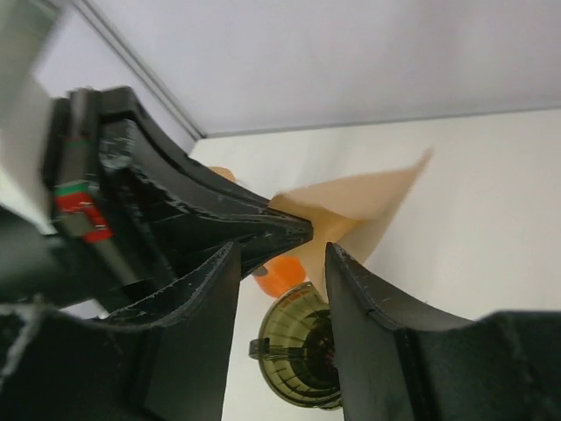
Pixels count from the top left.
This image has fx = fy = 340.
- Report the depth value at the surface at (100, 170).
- 10.4 centimetres
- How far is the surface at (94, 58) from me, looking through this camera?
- 73.3 centimetres
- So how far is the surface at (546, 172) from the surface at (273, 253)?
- 48.8 centimetres
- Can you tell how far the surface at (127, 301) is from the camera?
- 14.0 centimetres
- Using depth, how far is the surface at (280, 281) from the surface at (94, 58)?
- 63.0 centimetres
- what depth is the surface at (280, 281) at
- 54.1 centimetres
